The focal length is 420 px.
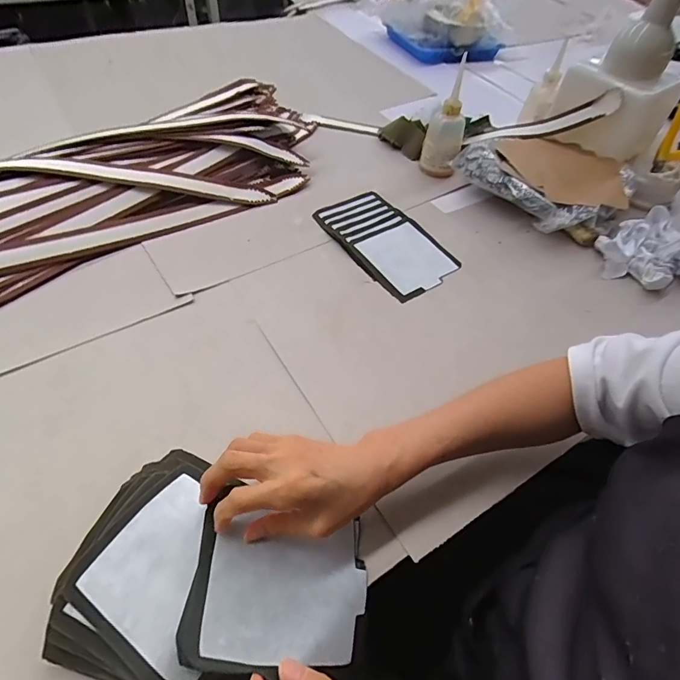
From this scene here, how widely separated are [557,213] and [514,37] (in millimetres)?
727

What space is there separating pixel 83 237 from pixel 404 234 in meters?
0.437

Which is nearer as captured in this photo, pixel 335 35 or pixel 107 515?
pixel 107 515

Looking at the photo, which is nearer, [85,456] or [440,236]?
[85,456]

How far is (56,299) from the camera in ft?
1.633

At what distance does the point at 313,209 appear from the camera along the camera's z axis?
2.168 feet

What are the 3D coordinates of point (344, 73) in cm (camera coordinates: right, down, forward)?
(1.2, -69.5, 109.3)

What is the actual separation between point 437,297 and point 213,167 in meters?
0.387

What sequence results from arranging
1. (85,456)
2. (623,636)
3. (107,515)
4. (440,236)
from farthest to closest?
(440,236)
(85,456)
(107,515)
(623,636)

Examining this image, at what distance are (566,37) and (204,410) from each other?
147.4 centimetres

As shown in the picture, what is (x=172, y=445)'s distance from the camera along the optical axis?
1.338ft

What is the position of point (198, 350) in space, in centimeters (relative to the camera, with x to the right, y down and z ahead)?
(-16.1, 1.2, 47.7)

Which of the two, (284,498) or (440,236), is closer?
(284,498)

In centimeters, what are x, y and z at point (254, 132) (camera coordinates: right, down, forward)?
(-13.2, -31.9, 64.4)

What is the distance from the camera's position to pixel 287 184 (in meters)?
0.669

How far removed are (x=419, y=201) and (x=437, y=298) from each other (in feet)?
0.730

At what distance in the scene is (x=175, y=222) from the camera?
601 mm

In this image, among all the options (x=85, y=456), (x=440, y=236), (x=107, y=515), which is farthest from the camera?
(x=440, y=236)

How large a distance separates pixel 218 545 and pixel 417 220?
0.510 meters

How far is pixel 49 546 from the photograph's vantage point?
343 millimetres

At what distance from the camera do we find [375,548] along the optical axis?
362 mm

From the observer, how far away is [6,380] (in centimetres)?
43.3

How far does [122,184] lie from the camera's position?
572 mm
